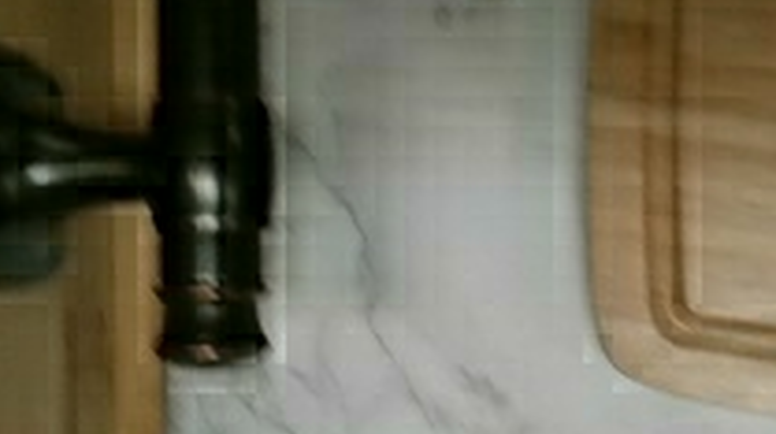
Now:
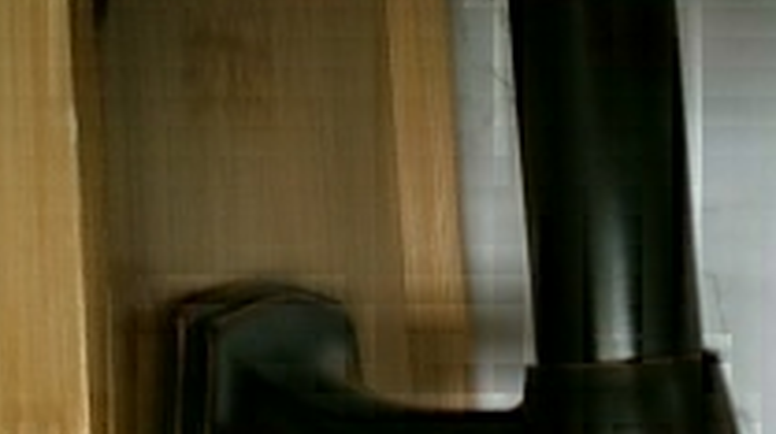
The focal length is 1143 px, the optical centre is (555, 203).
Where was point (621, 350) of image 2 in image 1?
[207, 99]
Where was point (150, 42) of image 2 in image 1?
out of view
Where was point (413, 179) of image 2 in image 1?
[122, 19]
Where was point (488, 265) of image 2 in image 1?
hidden
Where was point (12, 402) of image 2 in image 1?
out of view
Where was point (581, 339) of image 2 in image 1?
[184, 85]
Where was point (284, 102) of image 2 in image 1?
out of view
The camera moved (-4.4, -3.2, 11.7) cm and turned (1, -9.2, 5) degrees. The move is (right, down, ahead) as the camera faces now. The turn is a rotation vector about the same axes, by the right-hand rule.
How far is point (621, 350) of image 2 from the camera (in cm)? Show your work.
Same point in image 1: (207, 99)
Lens distortion: small
Without the rotation = (207, 99) rotated by (-1, 9.2, -5) degrees = (393, 144)
Shift in x = 393 − 621 = -228 px
Pixels from centre = 393 − 555 = -162 px
Depth = (focal length × move right − pixels from centre × move ahead) ÷ shift = (1143 × (-4.4) − (-162) × 11.7) ÷ (-228) = (-5029.2 − (-1895.4)) ÷ (-228) = -3133.8 ÷ (-228) = 13.7 cm
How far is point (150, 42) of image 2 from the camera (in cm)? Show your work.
Same point in image 1: out of view, so can't triangulate
Depth by eye ≈ 13.2 cm
